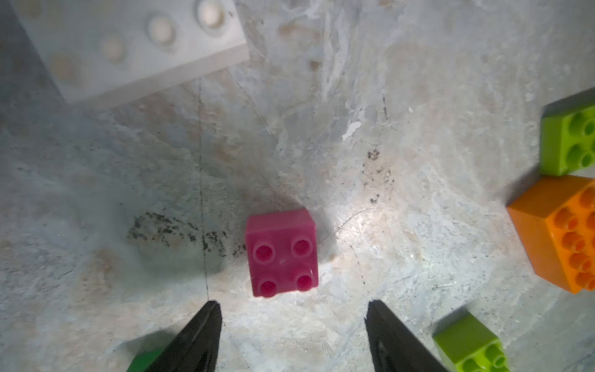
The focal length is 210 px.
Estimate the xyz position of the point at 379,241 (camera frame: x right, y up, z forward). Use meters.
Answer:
(0.052, -0.029, 0.126)

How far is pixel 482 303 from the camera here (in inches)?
5.88

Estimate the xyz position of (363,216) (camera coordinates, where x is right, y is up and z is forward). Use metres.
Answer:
(0.040, -0.014, 0.121)

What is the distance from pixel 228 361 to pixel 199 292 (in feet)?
0.17

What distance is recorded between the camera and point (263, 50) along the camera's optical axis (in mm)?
94

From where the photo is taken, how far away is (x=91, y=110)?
9.1cm

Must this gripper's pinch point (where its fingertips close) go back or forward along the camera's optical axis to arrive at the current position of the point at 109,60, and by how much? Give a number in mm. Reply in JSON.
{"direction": "back", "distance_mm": 23}

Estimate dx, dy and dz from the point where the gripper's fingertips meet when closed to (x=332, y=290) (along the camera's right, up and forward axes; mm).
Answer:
(24, -8, 35)

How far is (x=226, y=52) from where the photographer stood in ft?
0.25

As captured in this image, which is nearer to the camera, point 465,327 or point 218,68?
point 218,68

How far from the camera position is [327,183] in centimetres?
11.3

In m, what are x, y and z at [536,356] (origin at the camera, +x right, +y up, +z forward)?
(0.201, -0.128, 0.171)

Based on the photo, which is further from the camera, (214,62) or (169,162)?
(169,162)

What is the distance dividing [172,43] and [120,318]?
0.14 m

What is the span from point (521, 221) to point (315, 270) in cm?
13.4

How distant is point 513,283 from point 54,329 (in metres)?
0.29

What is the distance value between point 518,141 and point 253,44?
157 mm

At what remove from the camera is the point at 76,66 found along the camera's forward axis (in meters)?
0.07

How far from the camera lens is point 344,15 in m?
0.10

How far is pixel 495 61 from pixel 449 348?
6.52 inches

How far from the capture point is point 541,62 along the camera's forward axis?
111 mm

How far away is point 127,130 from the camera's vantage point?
3.72 inches

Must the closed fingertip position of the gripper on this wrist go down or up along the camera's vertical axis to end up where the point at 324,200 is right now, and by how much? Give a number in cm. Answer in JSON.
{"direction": "up", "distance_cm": 4.5}

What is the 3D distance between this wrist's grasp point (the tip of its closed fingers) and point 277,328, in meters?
0.05

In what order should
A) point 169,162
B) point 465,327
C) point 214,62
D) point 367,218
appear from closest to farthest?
point 214,62, point 169,162, point 367,218, point 465,327

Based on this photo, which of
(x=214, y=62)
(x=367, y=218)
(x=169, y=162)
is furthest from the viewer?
(x=367, y=218)

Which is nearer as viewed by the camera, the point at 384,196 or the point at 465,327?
the point at 384,196
